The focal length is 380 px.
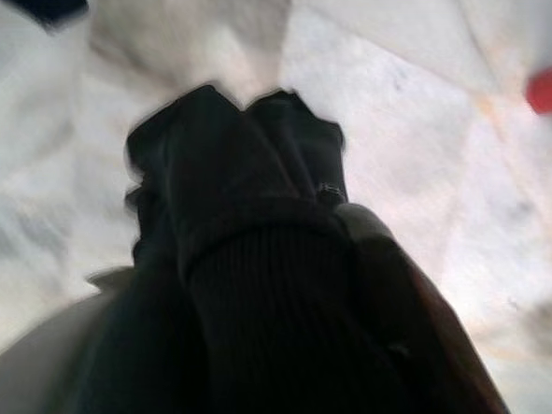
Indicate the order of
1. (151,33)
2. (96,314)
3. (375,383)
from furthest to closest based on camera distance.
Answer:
1. (151,33)
2. (96,314)
3. (375,383)

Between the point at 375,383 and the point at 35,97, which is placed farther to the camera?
the point at 35,97

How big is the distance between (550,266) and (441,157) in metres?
0.256

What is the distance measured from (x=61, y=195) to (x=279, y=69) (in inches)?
15.31

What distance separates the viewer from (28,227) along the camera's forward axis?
589mm

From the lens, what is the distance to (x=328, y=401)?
0.200ft

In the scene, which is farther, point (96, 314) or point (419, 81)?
point (419, 81)

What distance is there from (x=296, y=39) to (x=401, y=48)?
0.535 feet

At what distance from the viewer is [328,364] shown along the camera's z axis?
0.208 ft

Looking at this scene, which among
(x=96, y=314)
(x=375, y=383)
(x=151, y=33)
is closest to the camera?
(x=375, y=383)

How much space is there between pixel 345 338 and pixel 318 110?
1.811 feet

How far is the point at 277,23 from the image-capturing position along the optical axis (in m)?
0.573

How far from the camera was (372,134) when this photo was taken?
0.592m

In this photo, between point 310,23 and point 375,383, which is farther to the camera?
point 310,23

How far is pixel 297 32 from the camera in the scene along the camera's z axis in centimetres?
57.5

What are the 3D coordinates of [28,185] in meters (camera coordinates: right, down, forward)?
(-0.381, -0.033, 0.583)

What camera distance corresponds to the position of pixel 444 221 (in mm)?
611

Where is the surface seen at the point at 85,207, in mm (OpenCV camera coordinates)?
(-295, 0, 588)

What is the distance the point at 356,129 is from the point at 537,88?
28.6cm

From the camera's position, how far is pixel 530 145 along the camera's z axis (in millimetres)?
606

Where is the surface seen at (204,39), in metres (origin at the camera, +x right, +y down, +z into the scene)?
(-0.108, -0.253, 0.573)

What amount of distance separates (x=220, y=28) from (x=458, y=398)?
602 millimetres

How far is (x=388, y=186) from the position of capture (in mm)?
603
